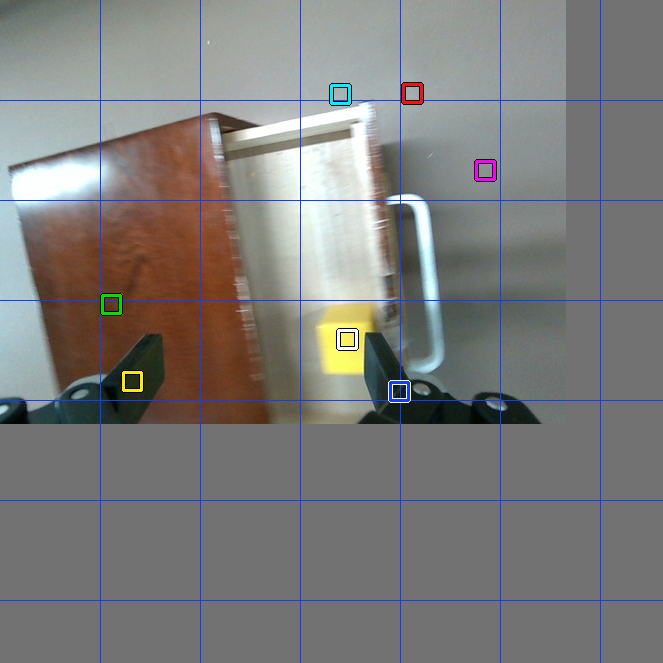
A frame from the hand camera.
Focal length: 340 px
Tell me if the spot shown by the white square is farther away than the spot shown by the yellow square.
Yes
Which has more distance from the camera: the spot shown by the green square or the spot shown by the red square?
The spot shown by the red square
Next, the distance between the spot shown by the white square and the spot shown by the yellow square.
218 millimetres
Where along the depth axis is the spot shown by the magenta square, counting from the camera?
408 millimetres
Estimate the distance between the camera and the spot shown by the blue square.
106 millimetres
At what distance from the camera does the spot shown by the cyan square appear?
450 millimetres
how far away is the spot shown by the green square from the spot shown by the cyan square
366 millimetres
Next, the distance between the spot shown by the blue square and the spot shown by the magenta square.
381 millimetres
